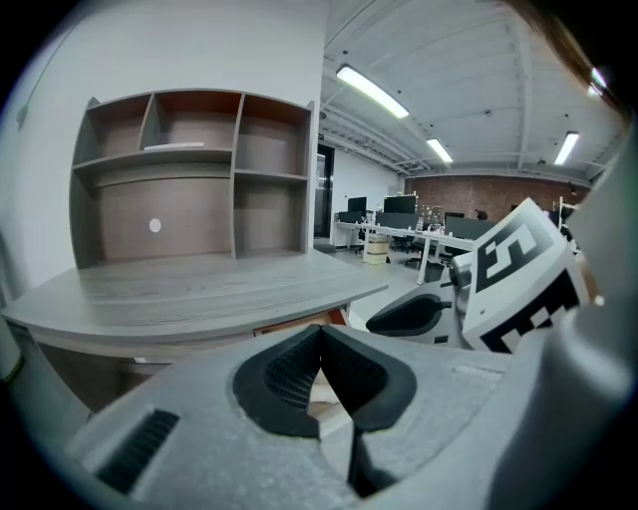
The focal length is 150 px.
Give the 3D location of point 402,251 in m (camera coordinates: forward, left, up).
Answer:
(4.232, -2.512, 0.047)

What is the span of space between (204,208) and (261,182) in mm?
230

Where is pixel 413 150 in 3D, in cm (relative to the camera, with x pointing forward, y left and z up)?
(315.2, -248.5, 272.6)

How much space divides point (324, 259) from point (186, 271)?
40.2 centimetres

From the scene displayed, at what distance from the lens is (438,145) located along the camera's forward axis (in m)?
2.178

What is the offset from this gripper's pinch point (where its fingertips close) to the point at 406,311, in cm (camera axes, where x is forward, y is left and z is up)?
(4.6, -9.4, -1.5)

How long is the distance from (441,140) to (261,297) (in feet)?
14.663

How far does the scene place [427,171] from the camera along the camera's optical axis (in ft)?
13.002

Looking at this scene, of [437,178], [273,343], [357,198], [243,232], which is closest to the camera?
[273,343]

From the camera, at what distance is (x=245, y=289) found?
0.265 metres

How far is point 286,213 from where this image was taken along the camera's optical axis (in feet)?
2.003

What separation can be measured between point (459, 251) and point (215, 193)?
435.4 cm

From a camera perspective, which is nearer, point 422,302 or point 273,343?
point 273,343

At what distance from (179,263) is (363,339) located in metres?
0.530

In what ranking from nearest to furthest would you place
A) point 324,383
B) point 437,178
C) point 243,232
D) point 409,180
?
point 324,383 < point 243,232 < point 437,178 < point 409,180

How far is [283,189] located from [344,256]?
293.1cm

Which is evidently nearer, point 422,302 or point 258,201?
point 422,302

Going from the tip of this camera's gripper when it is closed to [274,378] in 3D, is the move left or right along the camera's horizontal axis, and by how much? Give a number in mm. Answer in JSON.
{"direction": "left", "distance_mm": 29}

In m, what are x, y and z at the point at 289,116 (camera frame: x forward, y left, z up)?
(0.456, 0.117, 0.534)

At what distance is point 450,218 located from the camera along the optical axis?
1515 mm

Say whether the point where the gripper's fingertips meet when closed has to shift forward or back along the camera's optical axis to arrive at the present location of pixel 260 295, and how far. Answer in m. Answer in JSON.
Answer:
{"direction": "forward", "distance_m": 0.140}

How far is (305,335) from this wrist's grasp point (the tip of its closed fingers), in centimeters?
2.9

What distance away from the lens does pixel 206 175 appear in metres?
0.419

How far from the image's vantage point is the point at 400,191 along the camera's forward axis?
15.510 ft

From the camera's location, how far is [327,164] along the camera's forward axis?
3.479 meters

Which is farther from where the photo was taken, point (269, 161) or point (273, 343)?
point (269, 161)

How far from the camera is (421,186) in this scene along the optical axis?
14.040 ft
